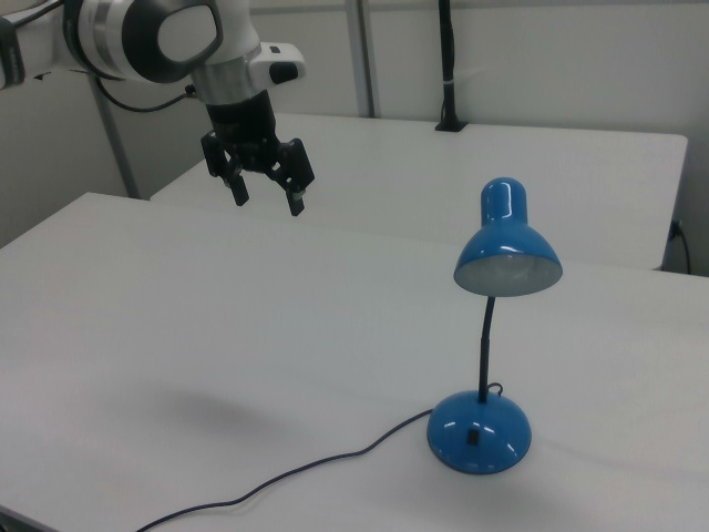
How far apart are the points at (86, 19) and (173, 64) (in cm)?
9.7
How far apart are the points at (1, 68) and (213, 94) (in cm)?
21.2
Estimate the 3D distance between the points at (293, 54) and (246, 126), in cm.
9.8
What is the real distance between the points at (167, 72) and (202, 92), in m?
0.099
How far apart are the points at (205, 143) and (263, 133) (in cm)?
10.1
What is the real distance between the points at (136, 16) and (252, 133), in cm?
19.9
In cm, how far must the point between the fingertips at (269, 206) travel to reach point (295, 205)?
5.2
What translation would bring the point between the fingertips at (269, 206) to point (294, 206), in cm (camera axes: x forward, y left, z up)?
-3.8, -3.6, -0.3
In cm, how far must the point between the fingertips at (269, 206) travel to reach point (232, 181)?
6.0
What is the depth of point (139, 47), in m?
0.638
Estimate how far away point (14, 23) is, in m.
0.651
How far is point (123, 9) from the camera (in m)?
0.633
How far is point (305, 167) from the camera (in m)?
0.832
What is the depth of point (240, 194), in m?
0.910
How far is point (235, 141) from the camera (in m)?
0.798
